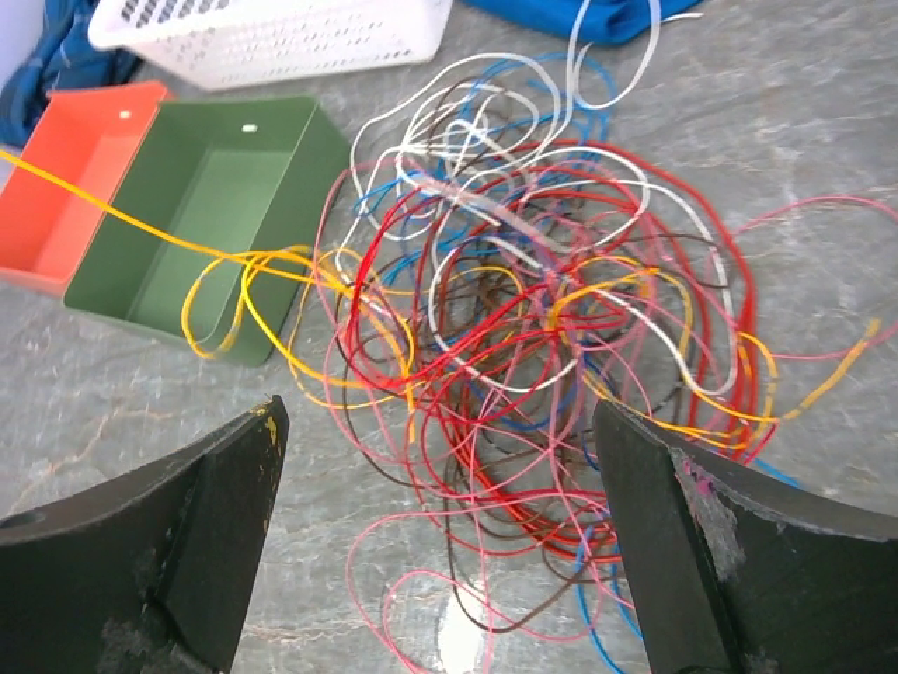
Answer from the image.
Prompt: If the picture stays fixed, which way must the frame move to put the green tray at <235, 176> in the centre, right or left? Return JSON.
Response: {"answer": "left"}

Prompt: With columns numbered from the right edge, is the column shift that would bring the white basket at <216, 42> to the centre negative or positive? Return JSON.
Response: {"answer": "negative"}

